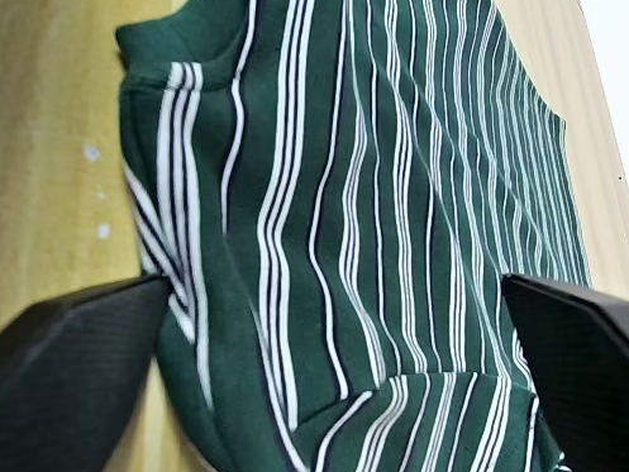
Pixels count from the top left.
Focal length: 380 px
From the lens, the point at 406,249 is about 177 millimeters away.
From the lens, the point at 494,442 is about 176 millimeters away.
From the lens, the point at 392,130 is about 186 millimeters away.
